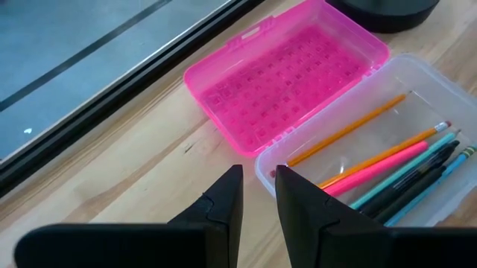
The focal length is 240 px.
Q1. To get to the orange pencil at 444,125 in this view, which way must the pink pen at 363,176 slide, left or right?
A1. right

Q2. Does steering the gripper right carry it away from the black pen at 378,203?
A2. no

Q3. Quick check: is the blue pencil at 433,187 more than 0.4 m away from the fingertips on the gripper, as the crow flies?
A3. no

Q4. Is it true that advancing the gripper 0.4 m would make its fingertips undershoot the orange pencil at 444,125?
A4. no

Q5. Would moving the gripper ahead by 0.25 m leave its fingertips short of the pink pen at 363,176?
A5. no

